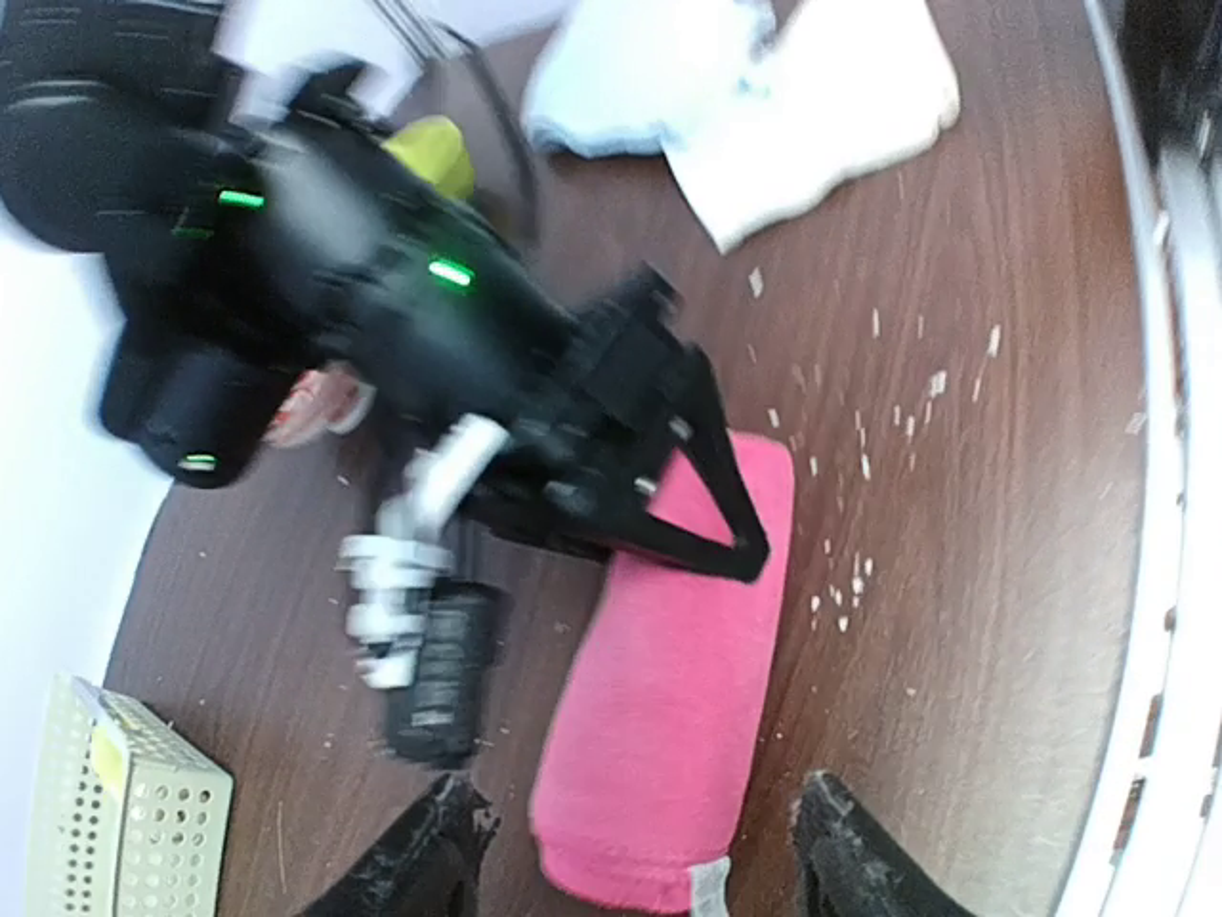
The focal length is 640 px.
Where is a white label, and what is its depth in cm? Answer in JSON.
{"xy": [711, 877], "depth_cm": 17.3}
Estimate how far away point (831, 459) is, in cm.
25.0
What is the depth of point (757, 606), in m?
0.211
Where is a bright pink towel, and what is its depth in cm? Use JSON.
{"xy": [652, 744], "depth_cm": 18.3}
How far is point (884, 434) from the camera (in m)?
0.243
